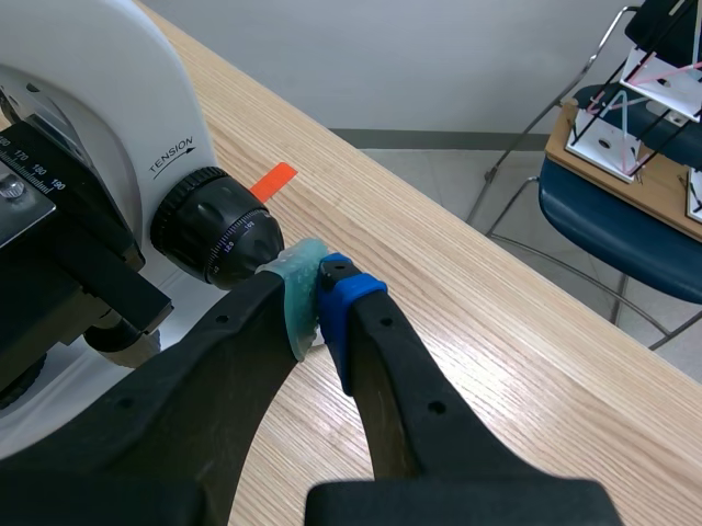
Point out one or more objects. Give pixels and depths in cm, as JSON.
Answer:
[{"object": "blue chair", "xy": [614, 209], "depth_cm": 91.9}]

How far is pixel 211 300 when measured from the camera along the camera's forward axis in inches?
13.13

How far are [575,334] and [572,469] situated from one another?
118mm

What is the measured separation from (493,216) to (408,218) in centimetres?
107.4

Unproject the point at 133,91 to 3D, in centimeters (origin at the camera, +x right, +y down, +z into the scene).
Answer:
(-8.7, -6.6, 16.4)

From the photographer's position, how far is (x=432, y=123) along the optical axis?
138.2 cm

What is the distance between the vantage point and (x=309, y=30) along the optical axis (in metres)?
0.98

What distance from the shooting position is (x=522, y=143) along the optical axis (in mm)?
1542

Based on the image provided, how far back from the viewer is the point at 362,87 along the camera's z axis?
118.0 centimetres

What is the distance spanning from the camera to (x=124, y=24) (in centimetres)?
15.0

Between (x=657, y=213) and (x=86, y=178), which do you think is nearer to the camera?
(x=86, y=178)

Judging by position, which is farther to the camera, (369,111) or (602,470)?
(369,111)

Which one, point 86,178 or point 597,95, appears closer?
point 86,178

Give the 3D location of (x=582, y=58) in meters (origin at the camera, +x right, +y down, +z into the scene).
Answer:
(0.641, -0.577, 1.208)

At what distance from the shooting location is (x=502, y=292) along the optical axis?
1.315 ft

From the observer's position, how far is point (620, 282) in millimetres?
1383

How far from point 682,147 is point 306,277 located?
1.22 m

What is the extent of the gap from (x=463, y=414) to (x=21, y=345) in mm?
145
